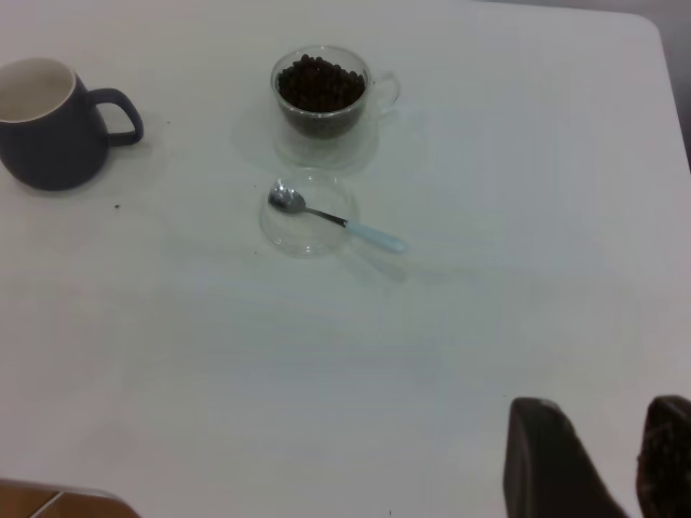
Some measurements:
the spot at [658, 431] depth value = 12 cm.
more distant: the spot at [67, 400] or the spot at [87, 166] = The spot at [87, 166].
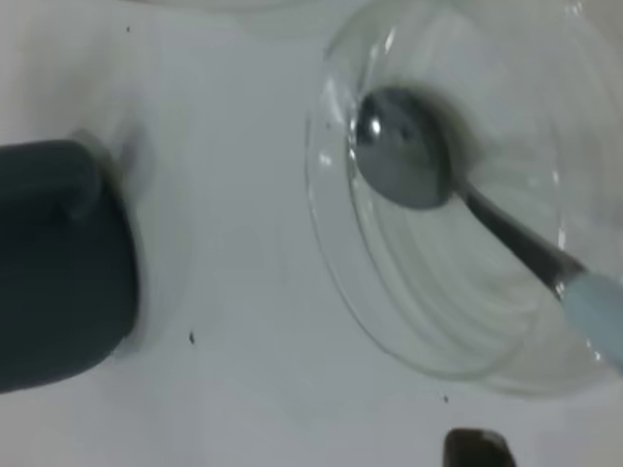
the spot at [283, 286] depth value = 28 cm.
more distant: the spot at [414, 425] or the spot at [243, 431] = The spot at [243, 431].
